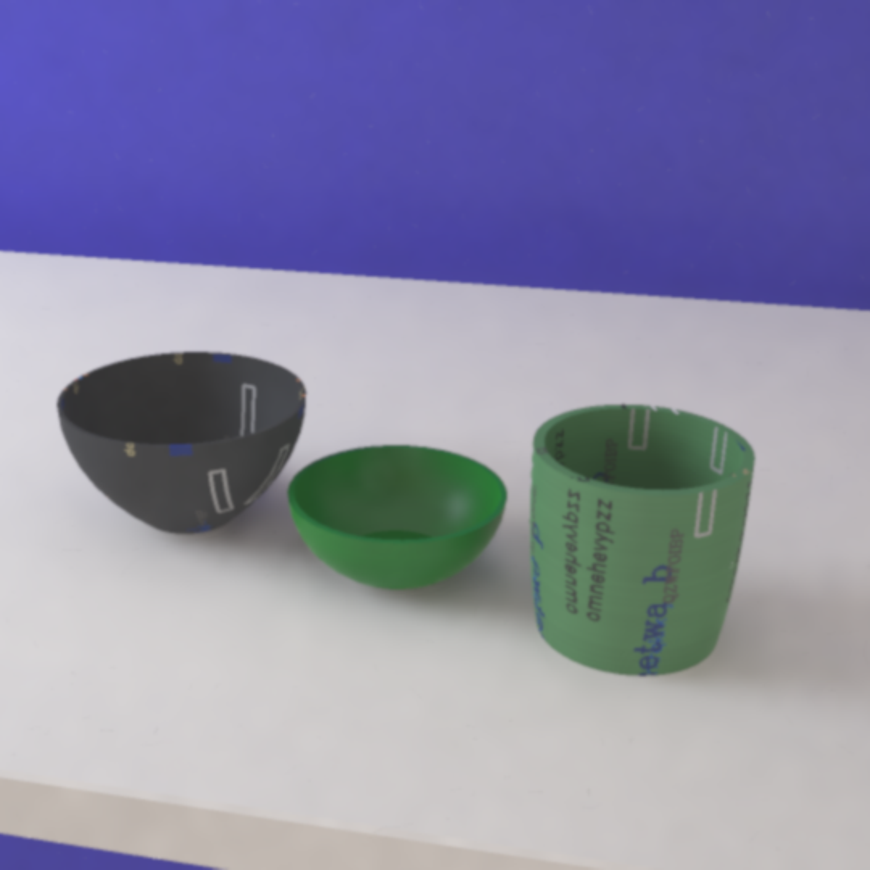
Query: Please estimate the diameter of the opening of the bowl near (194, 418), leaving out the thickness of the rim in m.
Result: 0.115 m.
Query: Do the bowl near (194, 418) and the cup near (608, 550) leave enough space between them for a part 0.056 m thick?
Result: Yep.
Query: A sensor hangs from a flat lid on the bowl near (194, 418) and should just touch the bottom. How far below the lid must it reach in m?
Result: 0.060 m.
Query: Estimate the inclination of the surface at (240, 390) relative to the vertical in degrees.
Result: 17°.
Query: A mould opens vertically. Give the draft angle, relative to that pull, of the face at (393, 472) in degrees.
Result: 21°.
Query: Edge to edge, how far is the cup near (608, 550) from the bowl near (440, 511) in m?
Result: 0.018 m.
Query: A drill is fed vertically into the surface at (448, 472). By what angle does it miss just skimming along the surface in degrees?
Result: 16°.
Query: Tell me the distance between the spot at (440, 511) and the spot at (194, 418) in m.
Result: 0.146 m.
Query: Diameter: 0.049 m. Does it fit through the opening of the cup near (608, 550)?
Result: Yep.
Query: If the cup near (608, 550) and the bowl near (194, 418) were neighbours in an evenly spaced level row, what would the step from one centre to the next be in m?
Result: 0.226 m.
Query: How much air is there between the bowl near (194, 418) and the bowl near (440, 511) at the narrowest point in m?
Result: 0.010 m.
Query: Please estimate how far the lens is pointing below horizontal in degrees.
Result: 24°.
